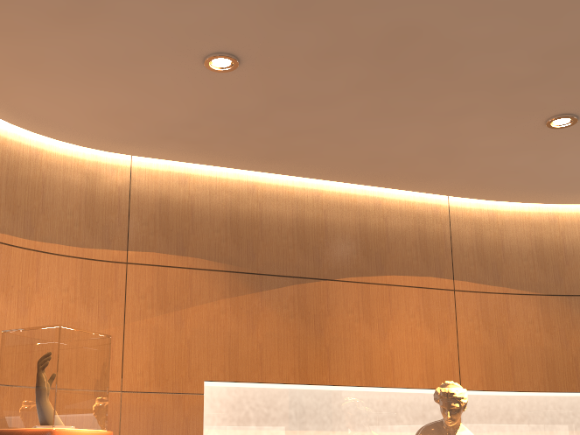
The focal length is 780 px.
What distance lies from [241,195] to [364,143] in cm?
99

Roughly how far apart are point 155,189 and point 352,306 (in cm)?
162

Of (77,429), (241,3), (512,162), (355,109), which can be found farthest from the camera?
(512,162)

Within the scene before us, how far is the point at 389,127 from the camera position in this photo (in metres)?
4.78

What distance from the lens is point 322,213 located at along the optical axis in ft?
18.6

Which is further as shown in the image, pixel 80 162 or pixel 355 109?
pixel 80 162

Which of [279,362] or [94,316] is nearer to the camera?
[94,316]

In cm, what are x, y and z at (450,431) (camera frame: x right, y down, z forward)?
(100, 134, 485)

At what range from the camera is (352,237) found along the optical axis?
18.7 feet

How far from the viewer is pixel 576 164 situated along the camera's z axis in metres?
5.42

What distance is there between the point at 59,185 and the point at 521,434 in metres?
3.75

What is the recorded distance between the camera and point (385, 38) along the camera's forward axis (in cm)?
380

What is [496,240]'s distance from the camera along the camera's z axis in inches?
243

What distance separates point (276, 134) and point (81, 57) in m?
1.38

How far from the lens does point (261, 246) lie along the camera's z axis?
541 cm

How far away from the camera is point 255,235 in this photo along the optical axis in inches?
213

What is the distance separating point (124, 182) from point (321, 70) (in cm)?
175

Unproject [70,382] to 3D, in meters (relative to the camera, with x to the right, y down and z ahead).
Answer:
(-1.09, 0.81, 3.75)

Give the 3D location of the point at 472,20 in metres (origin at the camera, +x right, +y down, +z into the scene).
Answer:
(0.84, -0.90, 3.67)

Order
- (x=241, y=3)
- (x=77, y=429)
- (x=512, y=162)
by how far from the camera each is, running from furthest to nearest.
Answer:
(x=512, y=162)
(x=77, y=429)
(x=241, y=3)

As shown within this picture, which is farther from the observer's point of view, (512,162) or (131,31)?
(512,162)

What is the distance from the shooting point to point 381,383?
5.46m

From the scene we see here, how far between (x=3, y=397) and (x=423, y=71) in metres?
2.72
